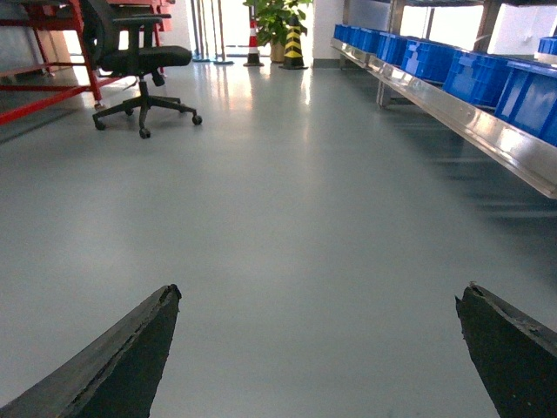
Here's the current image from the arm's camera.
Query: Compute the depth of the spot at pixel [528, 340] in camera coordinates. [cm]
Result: 7.4 centimeters
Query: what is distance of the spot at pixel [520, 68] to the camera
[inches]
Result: 37.4 inches
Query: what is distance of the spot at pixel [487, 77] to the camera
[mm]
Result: 1171 millimeters
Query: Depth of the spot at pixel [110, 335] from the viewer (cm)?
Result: 7.9 centimeters
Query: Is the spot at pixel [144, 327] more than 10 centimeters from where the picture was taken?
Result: nope
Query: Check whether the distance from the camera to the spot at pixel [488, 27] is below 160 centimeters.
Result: nope
